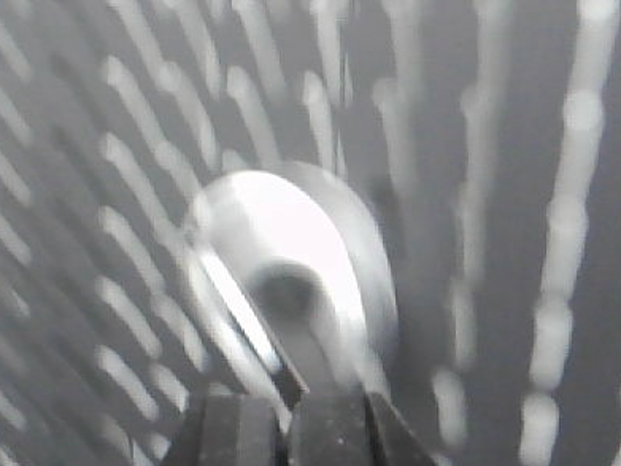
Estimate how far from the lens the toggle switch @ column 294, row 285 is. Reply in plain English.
It's 17.8 cm away.
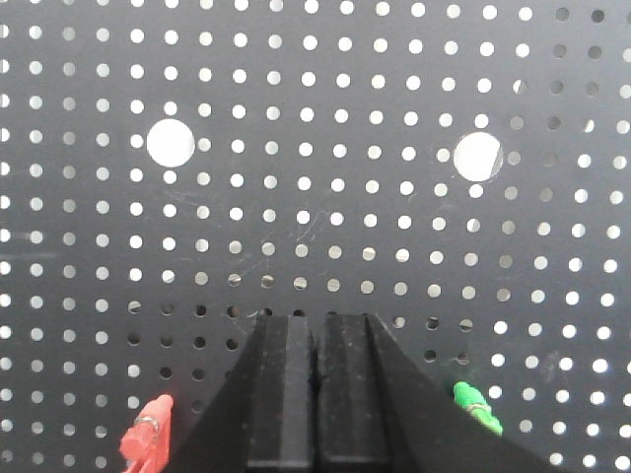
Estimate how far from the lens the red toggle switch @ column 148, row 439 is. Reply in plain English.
It's 21.2 cm away.
